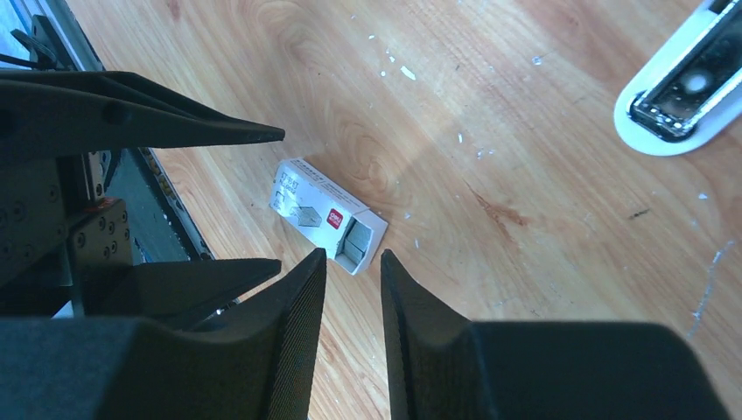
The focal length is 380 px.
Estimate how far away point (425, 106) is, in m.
0.17
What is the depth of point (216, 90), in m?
0.25
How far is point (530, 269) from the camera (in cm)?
15.3
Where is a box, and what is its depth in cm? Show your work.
Position in the image: (333, 219)
Opposite edges: (307, 237), (343, 189)
Size in the image = √((343 − 307)² + (237 − 189)²) = 60 px
True size ≈ 3.2 cm
Distance from the camera = focal length × true size ÷ size in the image = 380 × 3.2 ÷ 60 = 20.3 cm
